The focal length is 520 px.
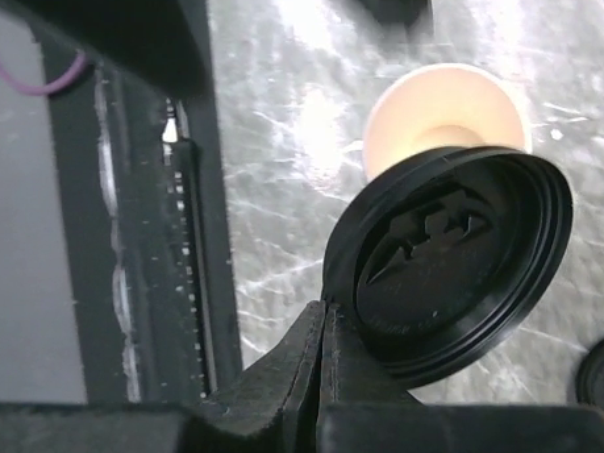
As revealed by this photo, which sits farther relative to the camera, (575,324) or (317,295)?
(317,295)

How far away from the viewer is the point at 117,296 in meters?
0.456

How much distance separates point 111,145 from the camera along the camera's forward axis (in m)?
0.458

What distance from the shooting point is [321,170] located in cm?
40.6

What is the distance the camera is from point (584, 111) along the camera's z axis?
1.142ft

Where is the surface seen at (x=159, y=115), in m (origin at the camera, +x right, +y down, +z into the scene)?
(-0.117, -0.092, 0.447)

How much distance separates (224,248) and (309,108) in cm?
13.2

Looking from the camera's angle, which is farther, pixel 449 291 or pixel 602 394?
pixel 602 394

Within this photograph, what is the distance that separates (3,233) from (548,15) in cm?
49.0

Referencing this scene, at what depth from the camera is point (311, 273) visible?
40.9 centimetres

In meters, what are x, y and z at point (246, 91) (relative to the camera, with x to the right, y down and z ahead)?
(-0.043, -0.108, 0.425)

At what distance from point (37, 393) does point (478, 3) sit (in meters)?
0.496

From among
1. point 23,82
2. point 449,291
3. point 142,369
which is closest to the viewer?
point 449,291

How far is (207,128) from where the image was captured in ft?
1.437

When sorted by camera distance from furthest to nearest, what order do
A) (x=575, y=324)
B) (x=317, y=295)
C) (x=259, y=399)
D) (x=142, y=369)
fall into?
(x=142, y=369)
(x=317, y=295)
(x=575, y=324)
(x=259, y=399)

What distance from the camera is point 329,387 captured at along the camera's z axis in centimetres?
8.5

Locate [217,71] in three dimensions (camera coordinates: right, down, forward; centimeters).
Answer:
(-6.7, -12.5, 43.3)

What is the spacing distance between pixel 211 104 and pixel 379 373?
0.377 metres

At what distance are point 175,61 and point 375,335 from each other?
0.108 m

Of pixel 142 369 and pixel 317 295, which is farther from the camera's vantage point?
pixel 142 369

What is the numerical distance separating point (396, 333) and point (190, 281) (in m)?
0.297

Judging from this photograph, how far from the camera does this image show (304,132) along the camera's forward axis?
410 mm

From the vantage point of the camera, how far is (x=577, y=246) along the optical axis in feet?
1.144
